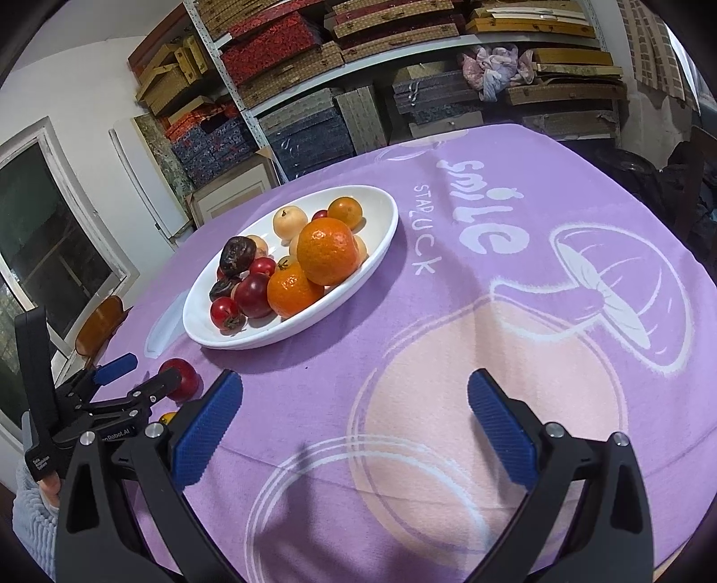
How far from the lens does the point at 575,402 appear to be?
103 millimetres

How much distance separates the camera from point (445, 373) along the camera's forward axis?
15.2 cm

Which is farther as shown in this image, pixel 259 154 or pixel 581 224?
pixel 259 154

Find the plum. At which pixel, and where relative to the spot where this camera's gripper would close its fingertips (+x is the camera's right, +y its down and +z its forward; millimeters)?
(181,381), offset (-147, 36, 62)

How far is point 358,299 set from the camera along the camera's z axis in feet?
0.75

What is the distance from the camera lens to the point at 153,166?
119.1cm

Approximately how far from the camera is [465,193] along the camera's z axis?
29.1cm

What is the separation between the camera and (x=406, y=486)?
0.370 ft

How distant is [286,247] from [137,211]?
144.5 centimetres

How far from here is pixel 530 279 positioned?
0.17 m

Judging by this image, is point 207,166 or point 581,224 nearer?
point 581,224

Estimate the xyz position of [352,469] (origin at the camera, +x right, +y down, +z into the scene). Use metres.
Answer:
(-0.001, 0.095, 0.129)

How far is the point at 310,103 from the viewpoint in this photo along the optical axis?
3.531 ft

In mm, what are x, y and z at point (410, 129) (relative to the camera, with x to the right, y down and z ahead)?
(259, -765, 1081)

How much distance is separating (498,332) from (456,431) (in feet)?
0.22

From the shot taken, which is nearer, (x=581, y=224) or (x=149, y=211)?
(x=581, y=224)

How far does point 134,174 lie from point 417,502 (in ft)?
5.88

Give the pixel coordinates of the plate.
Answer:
(381,242)

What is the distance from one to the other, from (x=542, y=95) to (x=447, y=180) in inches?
41.17
